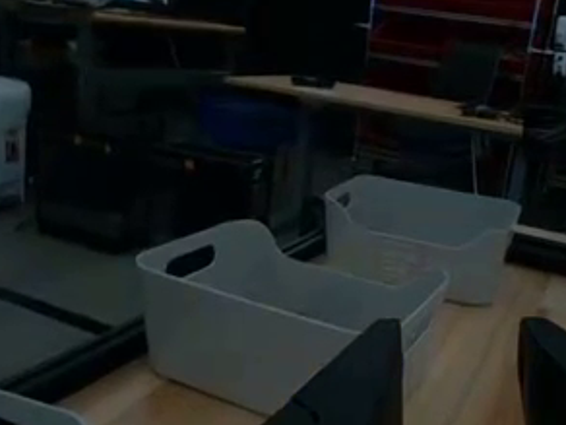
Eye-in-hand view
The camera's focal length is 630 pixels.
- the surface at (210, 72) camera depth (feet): 12.4
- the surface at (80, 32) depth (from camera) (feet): 11.5
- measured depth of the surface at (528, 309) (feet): 1.9
